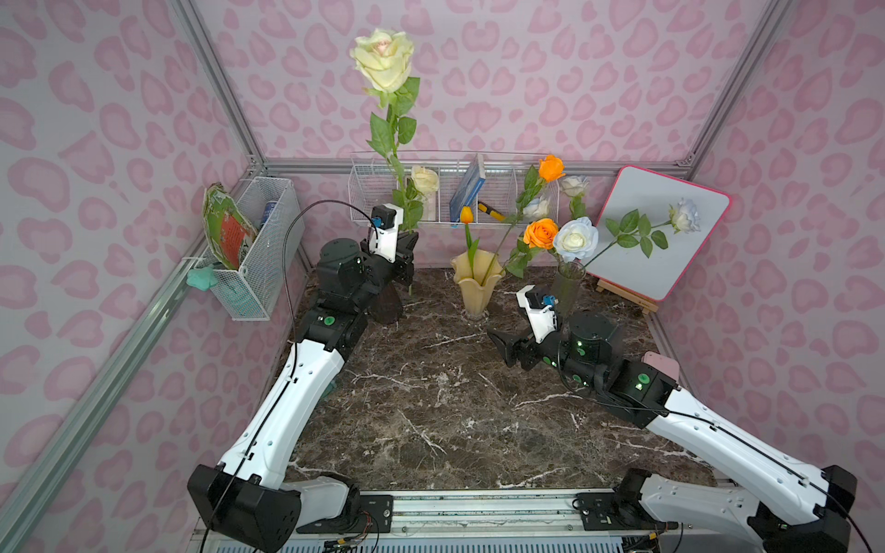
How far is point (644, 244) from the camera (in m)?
0.822
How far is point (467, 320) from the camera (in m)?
1.071
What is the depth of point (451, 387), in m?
0.942
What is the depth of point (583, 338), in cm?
47.5
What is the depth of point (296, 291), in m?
1.210
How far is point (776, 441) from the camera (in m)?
0.752
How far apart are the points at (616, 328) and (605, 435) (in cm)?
51.0
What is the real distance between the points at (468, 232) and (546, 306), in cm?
44.1
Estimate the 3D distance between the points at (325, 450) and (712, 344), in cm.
104.9
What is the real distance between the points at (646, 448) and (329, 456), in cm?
76.7
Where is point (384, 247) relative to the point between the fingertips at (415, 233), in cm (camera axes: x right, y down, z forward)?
-4.3, 3.9, -8.9
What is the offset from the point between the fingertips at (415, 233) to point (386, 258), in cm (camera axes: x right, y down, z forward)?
-4.2, 5.8, -8.1
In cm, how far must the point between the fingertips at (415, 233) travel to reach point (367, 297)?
18.0
